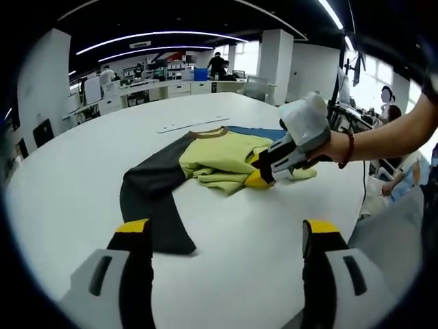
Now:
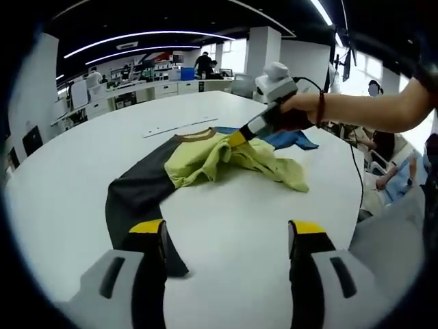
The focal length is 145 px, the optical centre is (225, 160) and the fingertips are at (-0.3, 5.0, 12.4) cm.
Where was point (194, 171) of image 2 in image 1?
[206, 164]
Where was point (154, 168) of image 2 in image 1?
[168, 160]
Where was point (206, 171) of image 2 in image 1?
[217, 166]
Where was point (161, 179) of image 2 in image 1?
[175, 171]
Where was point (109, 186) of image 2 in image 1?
[125, 175]
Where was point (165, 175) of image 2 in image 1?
[179, 166]
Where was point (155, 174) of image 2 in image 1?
[169, 165]
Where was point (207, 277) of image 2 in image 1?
[213, 258]
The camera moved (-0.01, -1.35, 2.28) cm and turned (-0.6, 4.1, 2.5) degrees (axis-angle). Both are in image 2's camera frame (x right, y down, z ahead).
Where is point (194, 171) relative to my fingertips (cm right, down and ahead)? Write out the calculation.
Same point in image 1: (206, 164)
Lens distortion: small
Without the rotation = (206, 164) rotated by (0.6, -4.1, -2.5) degrees = (196, 164)
Parallax in y = 164 - 171 = -7 px, too small to triangulate
Depth by eye ≈ 28.0 cm
Right of the camera ≈ -6.2 cm
Down from the camera ≈ 2.0 cm
Offset = (right, down, depth) - fingertips = (-6.2, 2.0, 28.0) - (-0.3, 5.0, 12.4) = (-5.9, -3.0, 15.6) cm
Between the fingers? no
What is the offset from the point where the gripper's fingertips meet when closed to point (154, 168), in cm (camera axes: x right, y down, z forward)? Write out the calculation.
Same point in image 1: (168, 160)
Lens distortion: small
Without the rotation = (168, 160) rotated by (0.6, -4.1, -2.5) degrees = (156, 161)
Parallax in y = 161 - 168 = -7 px, too small to triangulate
Depth by eye ≈ 28.1 cm
Right of the camera ≈ -15.2 cm
Down from the camera ≈ 1.7 cm
Offset = (right, down, depth) - fingertips = (-15.2, 1.7, 28.1) - (-0.3, 5.0, 12.4) = (-14.9, -3.3, 15.7) cm
Between the fingers? no
